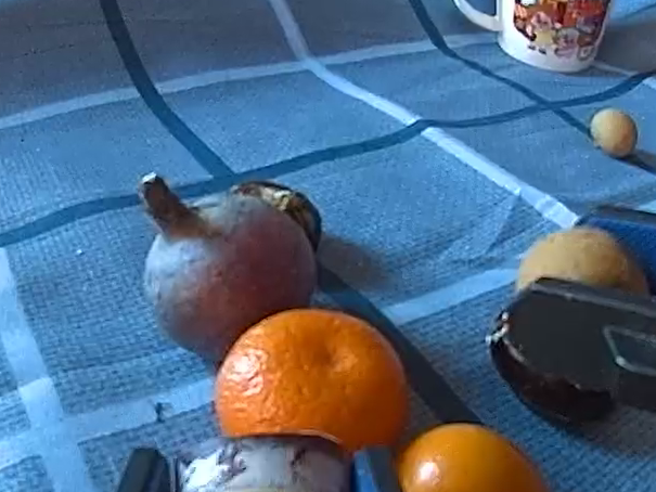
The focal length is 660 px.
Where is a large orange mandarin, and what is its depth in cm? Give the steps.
Position in the image: (309, 371)
Endpoints: (220, 366), (407, 388)
Span in pixels = √((407 - 220)² + (388 - 366)²) = 188 px
True span ≈ 4.5 cm
Distance from the camera = focal length · true span / span in pixels = 660 · 4.5 / 188 = 15.8 cm
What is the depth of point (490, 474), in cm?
13.3
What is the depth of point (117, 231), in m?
0.25
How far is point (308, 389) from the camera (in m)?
0.15
